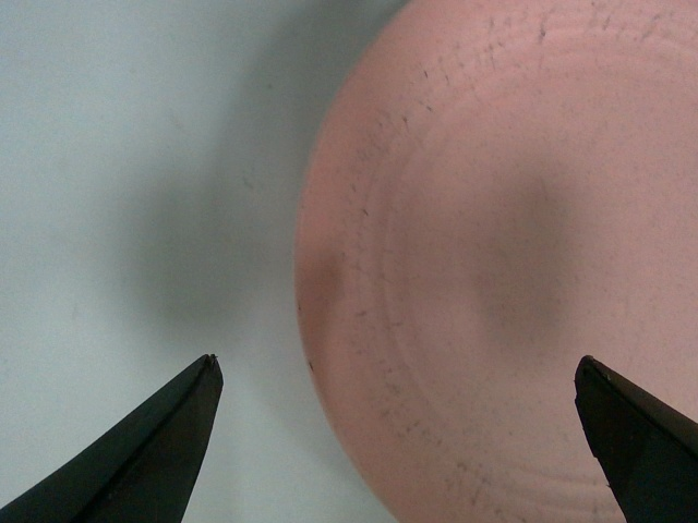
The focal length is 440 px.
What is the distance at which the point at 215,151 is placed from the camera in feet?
0.502

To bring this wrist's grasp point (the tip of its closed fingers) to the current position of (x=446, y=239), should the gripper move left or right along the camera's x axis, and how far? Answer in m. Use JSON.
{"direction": "right", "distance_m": 0.026}

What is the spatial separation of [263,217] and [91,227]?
0.196 feet

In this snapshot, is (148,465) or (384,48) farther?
(384,48)

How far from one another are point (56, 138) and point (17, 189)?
0.071ft

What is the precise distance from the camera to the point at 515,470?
6.06 inches

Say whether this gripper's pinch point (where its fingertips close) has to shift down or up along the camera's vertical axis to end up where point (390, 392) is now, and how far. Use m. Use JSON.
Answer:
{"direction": "down", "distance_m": 0.021}

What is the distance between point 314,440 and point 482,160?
116 millimetres

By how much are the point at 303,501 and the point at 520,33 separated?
18.5 centimetres

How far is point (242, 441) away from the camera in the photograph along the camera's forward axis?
0.151m

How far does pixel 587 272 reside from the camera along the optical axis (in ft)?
0.517

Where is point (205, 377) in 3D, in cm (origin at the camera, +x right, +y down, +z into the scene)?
(-3.0, 2.3, 9.2)

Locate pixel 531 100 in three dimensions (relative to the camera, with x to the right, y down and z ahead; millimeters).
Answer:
(67, -61, 159)

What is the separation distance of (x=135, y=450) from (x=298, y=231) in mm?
90

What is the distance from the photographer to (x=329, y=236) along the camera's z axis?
14.9cm

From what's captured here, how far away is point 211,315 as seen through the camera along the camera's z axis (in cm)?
15.1

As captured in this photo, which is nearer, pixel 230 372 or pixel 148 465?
pixel 148 465

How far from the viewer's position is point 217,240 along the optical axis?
15.2 cm

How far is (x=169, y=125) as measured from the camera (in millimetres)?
153

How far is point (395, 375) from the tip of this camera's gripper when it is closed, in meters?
0.052

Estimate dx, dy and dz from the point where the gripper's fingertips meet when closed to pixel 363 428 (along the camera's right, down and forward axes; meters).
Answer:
(-0.004, 0.031, 0.039)

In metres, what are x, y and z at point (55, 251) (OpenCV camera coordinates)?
(-0.102, -0.006, 0.149)

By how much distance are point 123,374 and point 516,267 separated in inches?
5.63

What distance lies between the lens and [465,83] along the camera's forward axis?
6.14 inches

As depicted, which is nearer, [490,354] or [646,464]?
[646,464]
